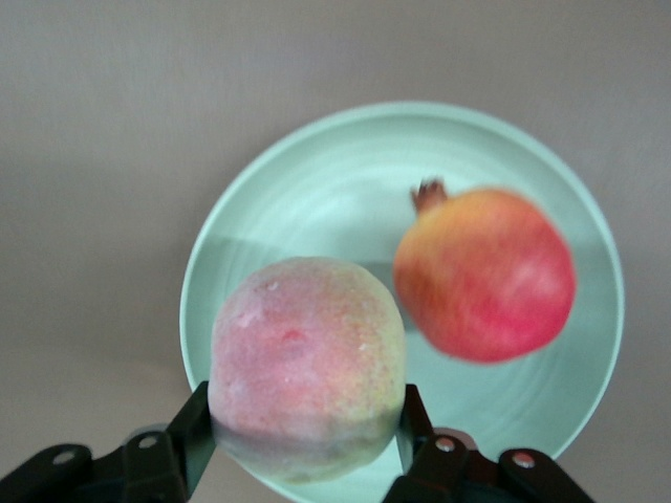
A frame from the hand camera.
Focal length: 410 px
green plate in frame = yes
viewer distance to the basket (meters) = not found
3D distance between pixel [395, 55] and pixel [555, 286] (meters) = 0.136
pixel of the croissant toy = not in the image
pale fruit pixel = [307, 367]
